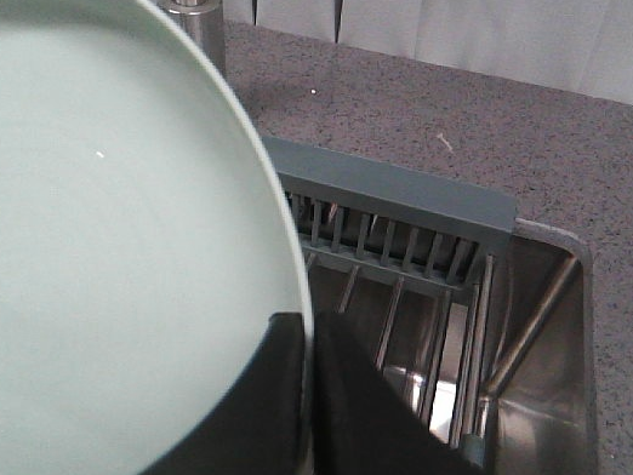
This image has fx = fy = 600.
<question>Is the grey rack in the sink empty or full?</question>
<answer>It looks mostly empty.</answer>
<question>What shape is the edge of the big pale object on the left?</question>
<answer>Its edge is smoothly curved, like part of a circle or oval.</answer>
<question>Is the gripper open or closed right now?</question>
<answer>It looks closed on the pale dish.</answer>
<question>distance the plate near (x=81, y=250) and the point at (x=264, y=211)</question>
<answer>approximately 0.053 meters</answer>
